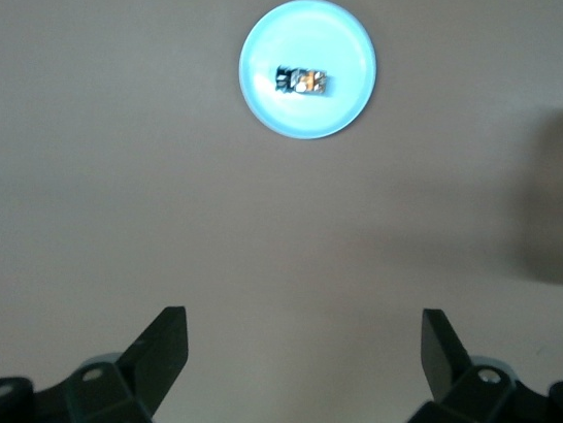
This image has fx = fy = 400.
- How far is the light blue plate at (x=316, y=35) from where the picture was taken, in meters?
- 0.554 meters
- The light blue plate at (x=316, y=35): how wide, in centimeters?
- 18.6 centimeters
